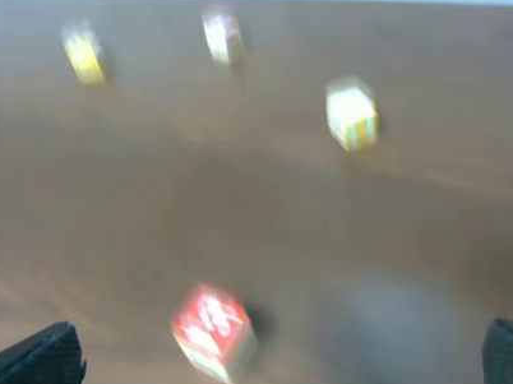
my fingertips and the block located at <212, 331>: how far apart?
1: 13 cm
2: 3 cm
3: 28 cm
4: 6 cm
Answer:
1: 13 cm
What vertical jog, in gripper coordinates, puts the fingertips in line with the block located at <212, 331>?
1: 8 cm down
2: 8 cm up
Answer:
1: 8 cm down
